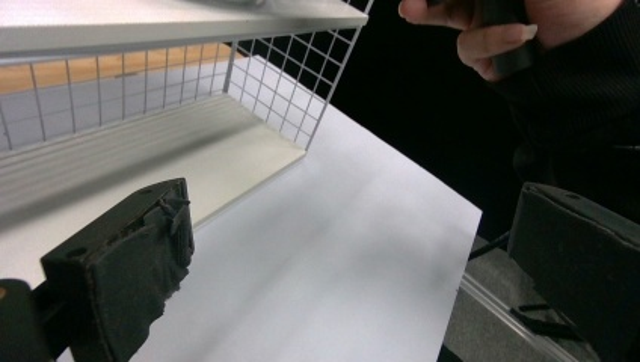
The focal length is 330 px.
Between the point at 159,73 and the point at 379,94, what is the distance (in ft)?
3.049

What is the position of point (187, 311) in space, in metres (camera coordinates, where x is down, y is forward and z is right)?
(0.102, 0.256, -0.104)

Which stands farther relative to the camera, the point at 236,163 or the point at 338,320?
the point at 236,163

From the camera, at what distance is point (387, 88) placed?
4.033ft

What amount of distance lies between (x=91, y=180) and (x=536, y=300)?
1.652 meters

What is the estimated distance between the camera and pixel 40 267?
0.226m

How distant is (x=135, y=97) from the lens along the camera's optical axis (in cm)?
40.5

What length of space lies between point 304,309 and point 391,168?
0.300m

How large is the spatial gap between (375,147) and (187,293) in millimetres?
382

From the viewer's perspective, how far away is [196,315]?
25.6 cm

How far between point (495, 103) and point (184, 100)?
41.07 inches

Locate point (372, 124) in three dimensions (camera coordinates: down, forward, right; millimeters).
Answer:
(-232, 1334, 211)

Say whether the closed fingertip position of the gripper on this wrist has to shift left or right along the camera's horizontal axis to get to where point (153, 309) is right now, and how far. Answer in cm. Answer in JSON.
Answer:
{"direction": "left", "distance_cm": 4.7}

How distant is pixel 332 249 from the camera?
1.173 feet

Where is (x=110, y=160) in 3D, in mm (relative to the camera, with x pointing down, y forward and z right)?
(-20, 313, -201)

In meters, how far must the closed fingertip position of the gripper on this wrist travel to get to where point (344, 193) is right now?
0.323

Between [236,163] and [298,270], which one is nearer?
[298,270]

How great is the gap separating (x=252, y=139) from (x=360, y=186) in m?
0.159

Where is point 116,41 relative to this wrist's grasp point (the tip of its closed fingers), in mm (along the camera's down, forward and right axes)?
(-65, 20, -93)

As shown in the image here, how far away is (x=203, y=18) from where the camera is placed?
6.60 inches

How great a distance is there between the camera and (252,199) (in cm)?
36.5

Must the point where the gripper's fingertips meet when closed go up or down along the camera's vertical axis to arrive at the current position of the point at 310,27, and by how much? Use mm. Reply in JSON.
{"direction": "up", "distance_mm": 128}

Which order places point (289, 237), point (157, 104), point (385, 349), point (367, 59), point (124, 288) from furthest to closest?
point (367, 59), point (157, 104), point (289, 237), point (385, 349), point (124, 288)

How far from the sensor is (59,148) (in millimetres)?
301

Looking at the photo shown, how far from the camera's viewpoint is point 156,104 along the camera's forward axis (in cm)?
40.4

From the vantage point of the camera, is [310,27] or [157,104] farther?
[157,104]

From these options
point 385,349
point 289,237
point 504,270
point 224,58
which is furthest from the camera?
point 504,270
